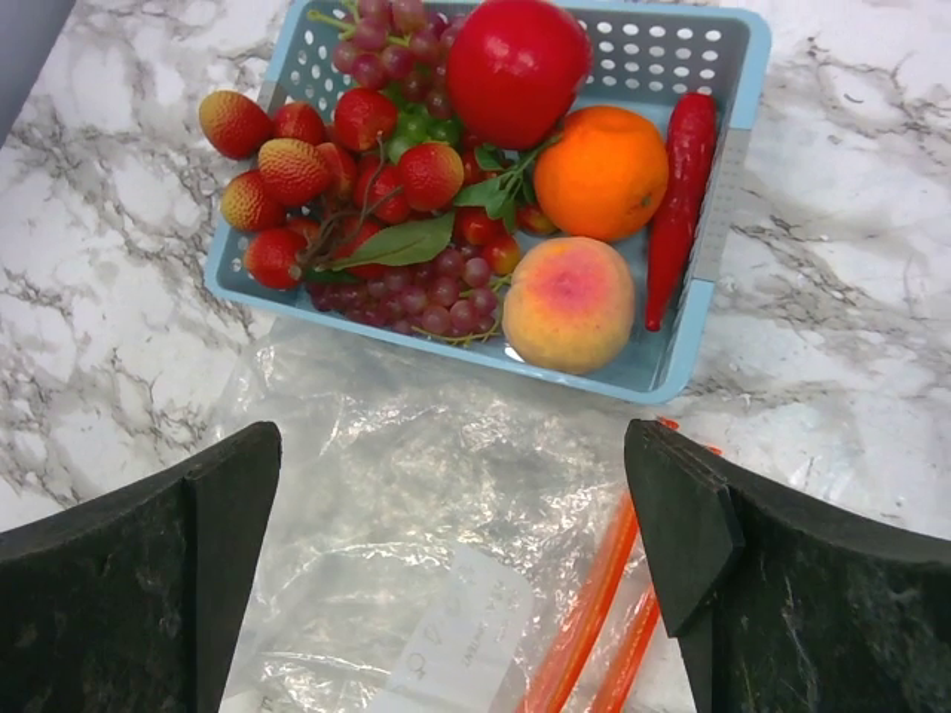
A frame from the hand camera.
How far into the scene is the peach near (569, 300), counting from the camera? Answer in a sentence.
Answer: From the viewpoint of this photo, the peach near (569, 300) is 308 mm away.
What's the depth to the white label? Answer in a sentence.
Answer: The picture puts the white label at a depth of 328 mm.
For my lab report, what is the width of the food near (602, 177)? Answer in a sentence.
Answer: To fit around the food near (602, 177), the fingers should spread 68 mm.
